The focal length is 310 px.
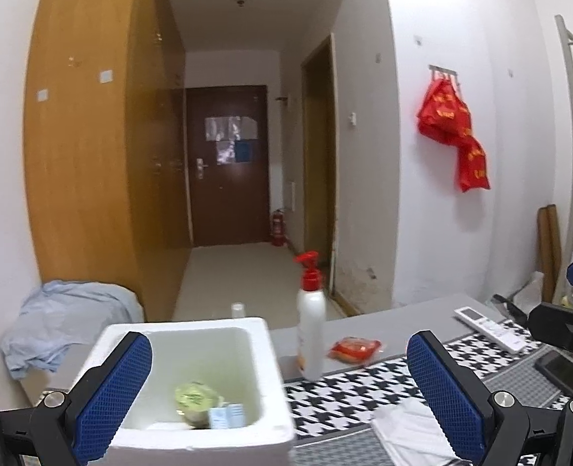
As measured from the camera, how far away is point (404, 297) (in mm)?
1553

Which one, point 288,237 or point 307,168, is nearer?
point 307,168

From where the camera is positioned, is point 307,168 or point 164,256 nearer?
point 164,256

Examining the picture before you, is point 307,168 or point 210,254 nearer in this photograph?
point 307,168

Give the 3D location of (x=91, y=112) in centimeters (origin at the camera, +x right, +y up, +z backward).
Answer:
(-87.7, 55.3, -111.9)

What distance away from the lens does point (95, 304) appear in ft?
3.66

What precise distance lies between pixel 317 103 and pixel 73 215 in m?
2.27

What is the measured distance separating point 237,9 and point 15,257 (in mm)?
2657

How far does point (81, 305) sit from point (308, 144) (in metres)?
2.31

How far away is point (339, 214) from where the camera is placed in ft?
7.21

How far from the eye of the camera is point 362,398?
39.0cm

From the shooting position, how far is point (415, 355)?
0.10 meters

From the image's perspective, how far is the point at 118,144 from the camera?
46.71 inches

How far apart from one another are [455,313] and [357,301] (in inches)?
55.37

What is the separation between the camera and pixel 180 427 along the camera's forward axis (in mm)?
315

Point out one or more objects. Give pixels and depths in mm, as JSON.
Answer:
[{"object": "white foam box", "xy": [196, 456], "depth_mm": 151}, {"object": "folded white cloth", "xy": [414, 438], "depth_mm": 291}, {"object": "small blue pack", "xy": [226, 416], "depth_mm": 251}, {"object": "green packet", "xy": [195, 397], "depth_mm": 257}, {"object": "houndstooth mat", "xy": [342, 401], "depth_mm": 389}]

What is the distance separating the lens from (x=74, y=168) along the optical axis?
1155 mm

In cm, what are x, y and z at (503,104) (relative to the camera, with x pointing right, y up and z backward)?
(135.6, 81.2, -145.2)
